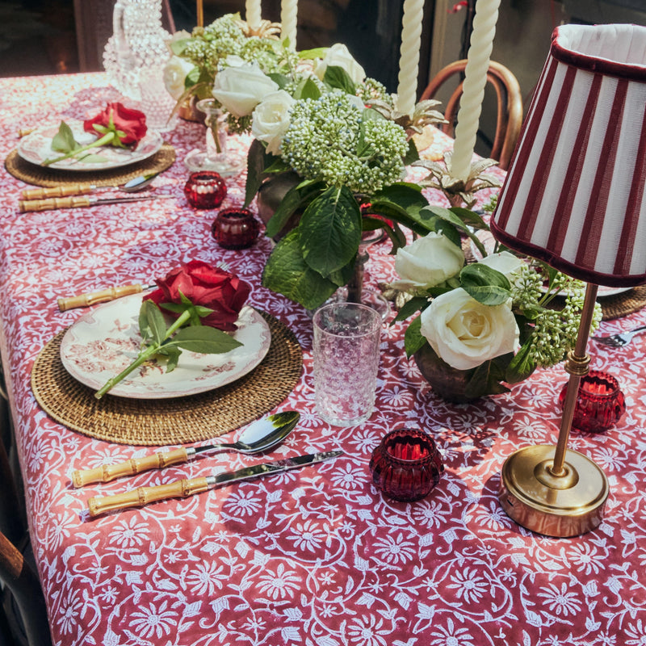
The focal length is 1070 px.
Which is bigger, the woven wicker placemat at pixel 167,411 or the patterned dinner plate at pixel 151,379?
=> the woven wicker placemat
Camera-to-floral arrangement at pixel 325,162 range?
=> ~1.33 metres
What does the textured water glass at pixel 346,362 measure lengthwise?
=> ~0.15 metres
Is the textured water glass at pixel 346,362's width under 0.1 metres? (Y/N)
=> Y
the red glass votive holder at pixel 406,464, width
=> ~0.08 metres
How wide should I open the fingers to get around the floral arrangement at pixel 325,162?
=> ~0.30 metres
